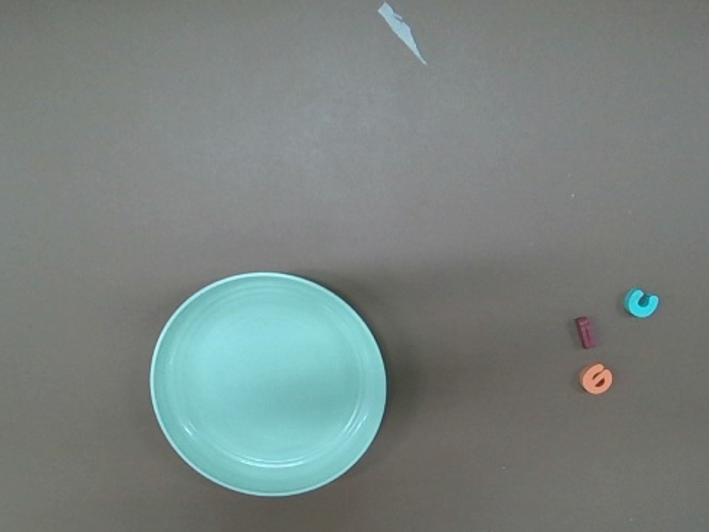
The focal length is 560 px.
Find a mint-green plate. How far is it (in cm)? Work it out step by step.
Location: (267, 374)
Opposite edges: (151, 384), (386, 384)
Size in the image = 386 − 151 = 235 px
Physical size ≈ 19.7 cm
Depth = focal length × physical size ÷ size in the image = 560 × 19.7 ÷ 235 = 46.9 cm
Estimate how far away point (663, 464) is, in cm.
51.0
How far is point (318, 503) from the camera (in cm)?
52.2
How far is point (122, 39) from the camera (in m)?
0.431
